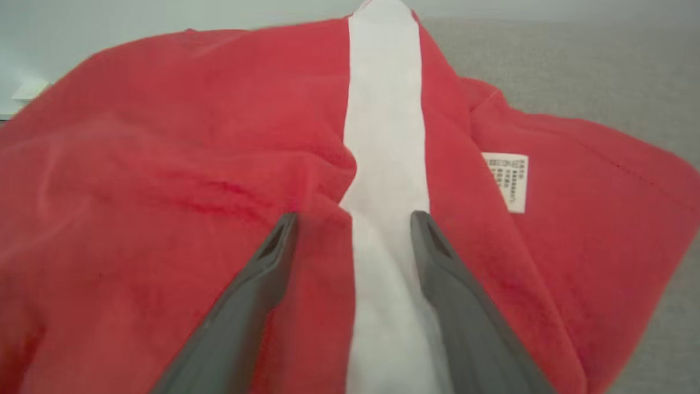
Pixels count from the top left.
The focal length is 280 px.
Query: Distance from the point at (x=579, y=99) to the point at (x=203, y=20)? [cm]
Result: 41.8 centimetres
Query: Identify whichever of the point at (x=130, y=30) and the point at (x=518, y=87) lies farther from the camera.
Result: The point at (x=130, y=30)
Query: I need to know which of the point at (x=551, y=87) and the point at (x=203, y=20) is farther from the camera.
Result: The point at (x=203, y=20)
Query: Checking: how far is the point at (x=617, y=113) from my camera right now? [cm]
Result: 13.5 centimetres
Query: Is the point at (x=579, y=99) more than 30 centimetres from where the picture was taken?
Result: No
Query: Distance between the point at (x=518, y=87) and the point at (x=130, y=30) please
[cm]
Result: 49.0 centimetres
Query: Find the distance between the point at (x=551, y=87) and the point at (x=617, y=113). [cm]
Result: 3.3 centimetres
